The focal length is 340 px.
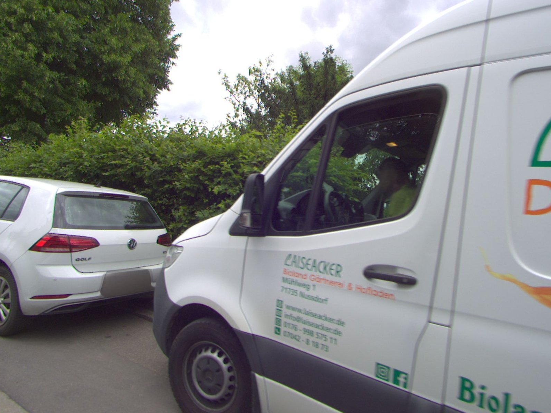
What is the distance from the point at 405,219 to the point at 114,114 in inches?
622

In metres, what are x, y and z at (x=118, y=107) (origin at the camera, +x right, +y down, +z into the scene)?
(-6.68, -4.06, 14.94)

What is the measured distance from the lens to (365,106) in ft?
5.72

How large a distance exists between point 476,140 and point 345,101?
732 mm

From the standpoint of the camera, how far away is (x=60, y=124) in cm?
1256

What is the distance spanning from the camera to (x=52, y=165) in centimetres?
650

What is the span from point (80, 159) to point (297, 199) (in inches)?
211

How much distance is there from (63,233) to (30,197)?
61cm

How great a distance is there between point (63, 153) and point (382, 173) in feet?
21.3

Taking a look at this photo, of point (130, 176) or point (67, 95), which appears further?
point (67, 95)

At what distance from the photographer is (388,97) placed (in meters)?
1.58

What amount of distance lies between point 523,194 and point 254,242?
134 centimetres

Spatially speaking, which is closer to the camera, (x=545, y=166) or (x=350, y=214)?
(x=545, y=166)

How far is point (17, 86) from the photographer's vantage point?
10637 mm

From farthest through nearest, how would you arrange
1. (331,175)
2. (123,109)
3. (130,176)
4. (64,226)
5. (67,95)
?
(123,109), (67,95), (130,176), (64,226), (331,175)

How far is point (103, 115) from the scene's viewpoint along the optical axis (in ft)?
49.1

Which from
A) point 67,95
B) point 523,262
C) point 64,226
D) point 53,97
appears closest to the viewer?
point 523,262

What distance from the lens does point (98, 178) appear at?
6282 mm

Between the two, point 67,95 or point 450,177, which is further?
point 67,95

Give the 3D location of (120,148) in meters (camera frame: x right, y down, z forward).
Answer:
(-2.40, -0.87, 5.44)

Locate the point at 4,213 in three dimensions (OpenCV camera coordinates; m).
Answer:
(-2.72, 0.07, 3.53)

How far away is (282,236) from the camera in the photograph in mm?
1998

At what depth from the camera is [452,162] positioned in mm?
1350
